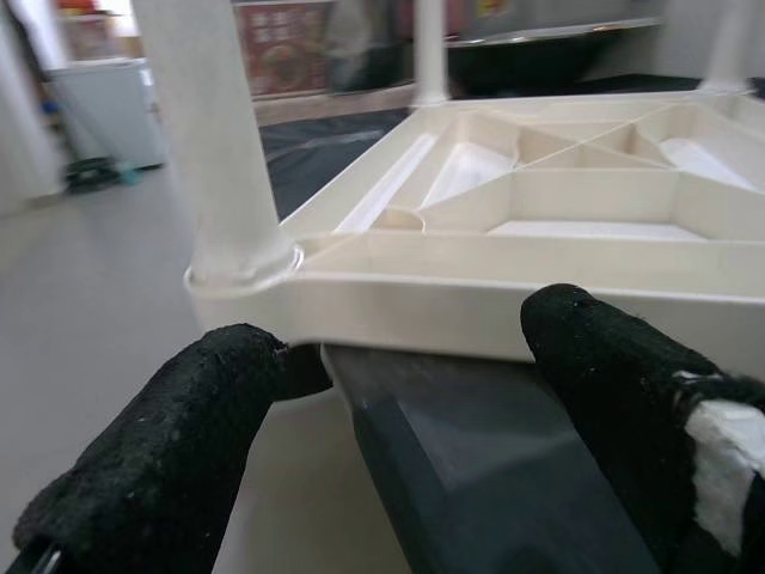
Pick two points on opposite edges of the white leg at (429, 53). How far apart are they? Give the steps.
Real size ≈ 3.7 cm
Endpoints: (415, 53), (445, 53)
Apparent size = 445 − 415 = 30 px
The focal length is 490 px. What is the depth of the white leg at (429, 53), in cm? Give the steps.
Depth = focal length × real size / apparent size = 490 × 3.7 / 30 = 60.4 cm
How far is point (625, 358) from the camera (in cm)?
7.2
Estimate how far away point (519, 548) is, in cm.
13.4
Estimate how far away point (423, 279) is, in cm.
20.1
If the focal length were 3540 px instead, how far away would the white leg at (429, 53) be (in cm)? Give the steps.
Depth = focal length × real size / apparent size = 3540 × 3.7 / 30 = 436.6 cm
